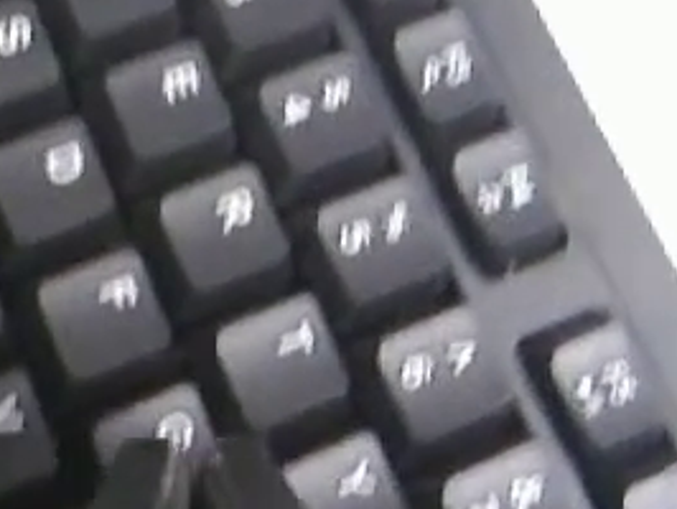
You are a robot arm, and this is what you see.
<question>Depth of the spot at (250,164) from the viewer? Answer in centimetres. Answer in JSON.</question>
<answer>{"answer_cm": 17.1}</answer>
<question>what depth is the spot at (296,377) at
Answer in centimetres. Answer in JSON.</question>
<answer>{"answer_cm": 16.1}</answer>
<question>Is the camera more than 30 centimetres away from the spot at (652,337)? Answer in JSON.</question>
<answer>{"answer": false}</answer>
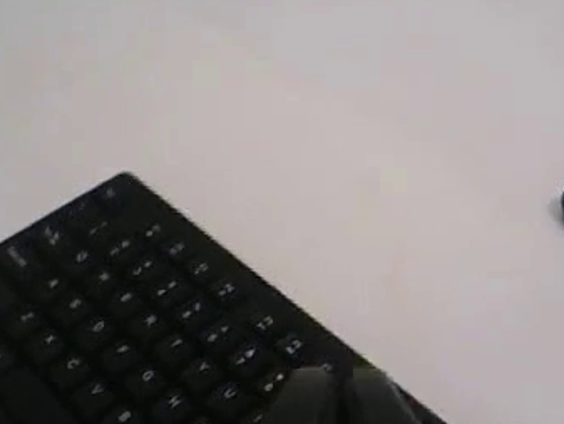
<question>Depth of the spot at (188,2) from the viewer? Answer in centimetres. Answer in JSON.</question>
<answer>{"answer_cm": 64.3}</answer>
<question>what depth is the spot at (260,399) at
Answer in centimetres. Answer in JSON.</question>
<answer>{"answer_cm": 35.2}</answer>
<question>Is the camera more than 40 centimetres away from the spot at (435,186)? Answer in JSON.</question>
<answer>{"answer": true}</answer>
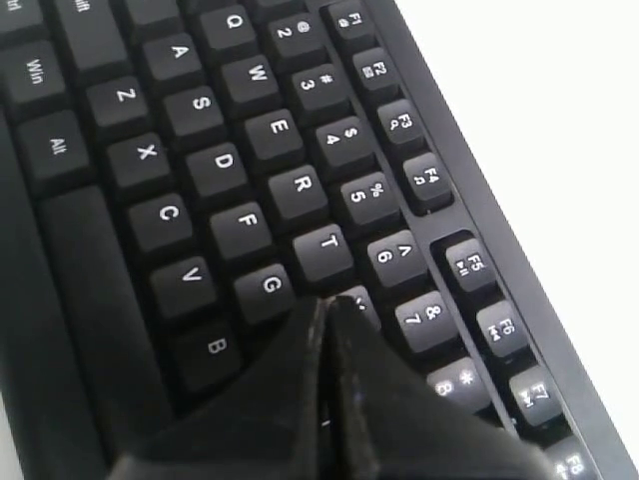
<question>Depth of the spot at (598,118) from the viewer? Answer in centimetres. Answer in JSON.</question>
<answer>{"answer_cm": 19.4}</answer>
<question>what depth is the spot at (610,264) at
Answer in centimetres. Answer in JSON.</question>
<answer>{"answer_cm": 17.7}</answer>
<question>Is the camera more than 9 centimetres away from the spot at (624,22)? Answer in JSON.</question>
<answer>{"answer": true}</answer>
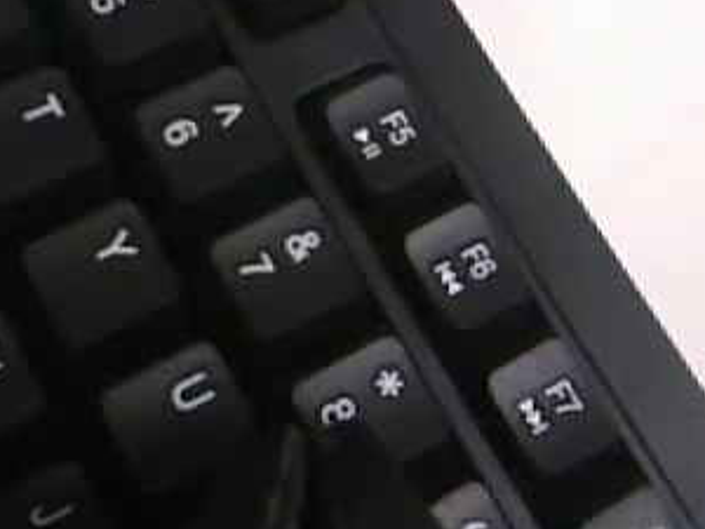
<question>Depth of the spot at (31,271) from the viewer? Answer in centimetres. Answer in JSON.</question>
<answer>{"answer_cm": 12.8}</answer>
<question>what depth is the spot at (111,419) at
Answer in centimetres. Answer in JSON.</question>
<answer>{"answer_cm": 12.5}</answer>
<question>Is the camera more than 7 centimetres away from the spot at (675,121)? Answer in JSON.</question>
<answer>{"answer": true}</answer>
